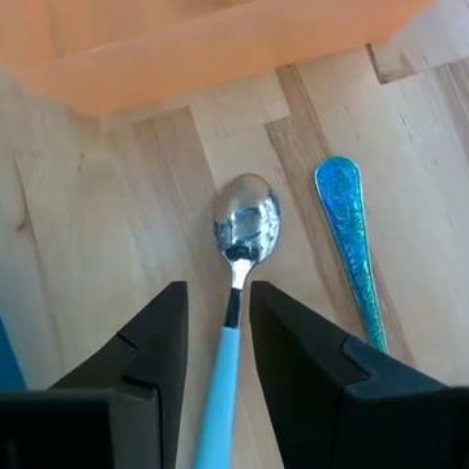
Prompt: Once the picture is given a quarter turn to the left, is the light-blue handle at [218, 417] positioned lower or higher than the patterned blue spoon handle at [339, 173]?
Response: Lower.

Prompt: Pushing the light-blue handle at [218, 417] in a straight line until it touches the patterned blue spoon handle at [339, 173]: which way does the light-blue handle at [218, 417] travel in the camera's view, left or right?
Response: Right.

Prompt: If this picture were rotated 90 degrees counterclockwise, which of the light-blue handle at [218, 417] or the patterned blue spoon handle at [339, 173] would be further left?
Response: The patterned blue spoon handle.

